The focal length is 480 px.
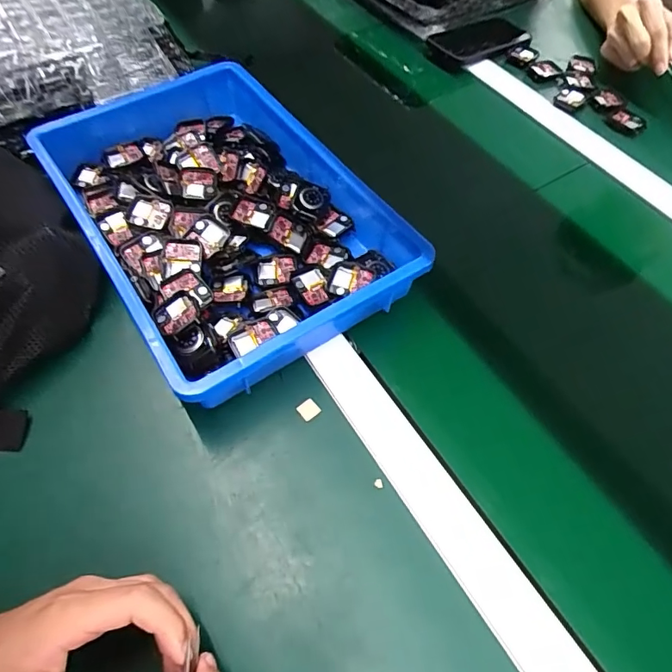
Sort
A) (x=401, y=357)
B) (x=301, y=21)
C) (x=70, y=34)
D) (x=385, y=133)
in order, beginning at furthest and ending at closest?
(x=385, y=133) > (x=301, y=21) > (x=70, y=34) > (x=401, y=357)

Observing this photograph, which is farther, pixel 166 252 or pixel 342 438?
pixel 166 252

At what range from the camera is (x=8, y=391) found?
0.394 m

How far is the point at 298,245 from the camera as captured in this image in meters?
0.495

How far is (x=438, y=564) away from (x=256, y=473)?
15.3 cm

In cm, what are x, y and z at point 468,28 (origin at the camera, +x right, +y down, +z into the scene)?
(20.8, -48.3, 75.9)

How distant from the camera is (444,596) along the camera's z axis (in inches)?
13.22

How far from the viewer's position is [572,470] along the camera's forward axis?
383 mm

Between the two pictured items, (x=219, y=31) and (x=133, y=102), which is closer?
(x=133, y=102)

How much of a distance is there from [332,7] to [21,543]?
32.85 inches

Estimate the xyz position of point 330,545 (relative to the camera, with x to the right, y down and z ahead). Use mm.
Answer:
(-4, 154, 354)

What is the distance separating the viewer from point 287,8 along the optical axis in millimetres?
759

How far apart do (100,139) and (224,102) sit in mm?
147

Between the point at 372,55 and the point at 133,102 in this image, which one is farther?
the point at 372,55

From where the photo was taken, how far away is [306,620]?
33.0cm

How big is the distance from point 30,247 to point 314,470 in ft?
0.976

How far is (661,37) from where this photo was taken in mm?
619

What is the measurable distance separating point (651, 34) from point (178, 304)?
68.0cm

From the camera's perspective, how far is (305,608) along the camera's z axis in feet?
1.095

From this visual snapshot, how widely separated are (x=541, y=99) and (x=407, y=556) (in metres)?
0.643

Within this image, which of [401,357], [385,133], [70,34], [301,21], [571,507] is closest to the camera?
[571,507]

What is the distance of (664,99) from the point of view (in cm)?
63.1

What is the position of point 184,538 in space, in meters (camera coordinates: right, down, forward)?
(-0.111, 0.149, 0.355)
